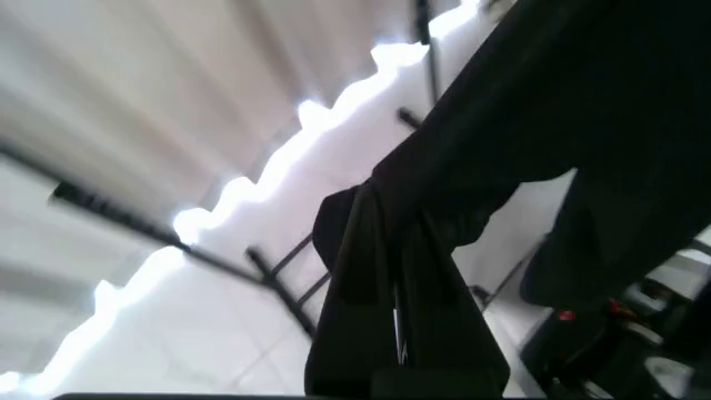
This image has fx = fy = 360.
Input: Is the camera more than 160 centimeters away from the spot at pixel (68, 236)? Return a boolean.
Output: false
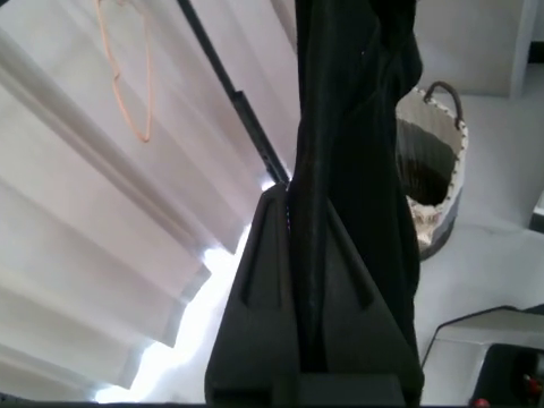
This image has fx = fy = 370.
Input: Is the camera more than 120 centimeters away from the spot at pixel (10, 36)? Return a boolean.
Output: false
